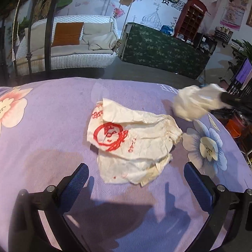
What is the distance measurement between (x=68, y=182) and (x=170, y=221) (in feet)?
0.457

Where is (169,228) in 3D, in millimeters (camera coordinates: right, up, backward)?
(53, -136, -106)

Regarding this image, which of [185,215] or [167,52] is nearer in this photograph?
[185,215]

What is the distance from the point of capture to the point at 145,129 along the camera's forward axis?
173mm

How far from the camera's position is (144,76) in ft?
5.224

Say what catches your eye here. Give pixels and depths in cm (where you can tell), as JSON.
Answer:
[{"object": "wrapper", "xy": [134, 141], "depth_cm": 16.0}, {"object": "red booth-shaped shelf", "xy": [190, 17]}, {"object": "crumpled tissue", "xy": [196, 102], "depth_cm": 17.8}]

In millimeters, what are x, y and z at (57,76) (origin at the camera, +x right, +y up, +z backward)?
(-825, 583, -1147)

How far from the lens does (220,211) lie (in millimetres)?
36

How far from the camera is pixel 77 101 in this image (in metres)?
0.199

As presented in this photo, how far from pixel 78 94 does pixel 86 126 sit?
7.5 cm

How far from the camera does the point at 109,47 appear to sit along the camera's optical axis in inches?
38.85

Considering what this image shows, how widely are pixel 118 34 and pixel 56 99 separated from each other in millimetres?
1256

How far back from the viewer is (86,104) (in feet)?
0.659

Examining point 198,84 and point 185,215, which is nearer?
point 185,215

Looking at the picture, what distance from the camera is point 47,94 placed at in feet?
0.617

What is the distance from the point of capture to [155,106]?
241 millimetres

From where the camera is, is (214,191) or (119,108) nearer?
(214,191)

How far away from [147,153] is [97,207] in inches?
3.79
